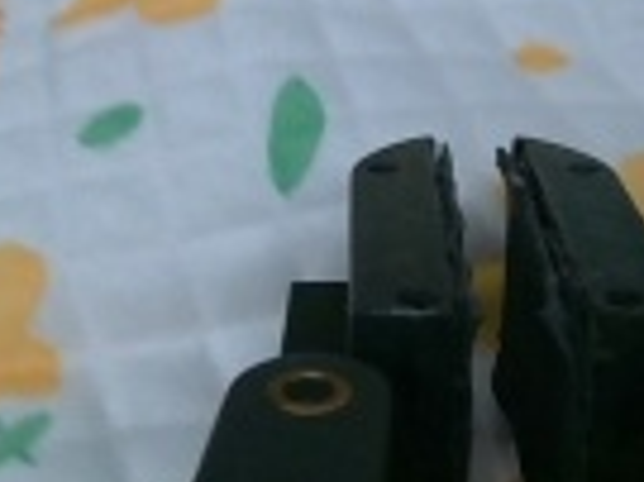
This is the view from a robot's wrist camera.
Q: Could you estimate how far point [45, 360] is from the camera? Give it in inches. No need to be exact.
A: 4 inches.
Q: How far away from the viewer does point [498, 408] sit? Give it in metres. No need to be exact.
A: 0.09 metres.
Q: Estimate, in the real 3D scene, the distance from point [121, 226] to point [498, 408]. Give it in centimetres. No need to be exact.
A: 5 centimetres.
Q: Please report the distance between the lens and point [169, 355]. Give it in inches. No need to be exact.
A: 4 inches.
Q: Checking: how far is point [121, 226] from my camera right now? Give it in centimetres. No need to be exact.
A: 11 centimetres.
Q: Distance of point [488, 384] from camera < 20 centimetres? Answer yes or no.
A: Yes.
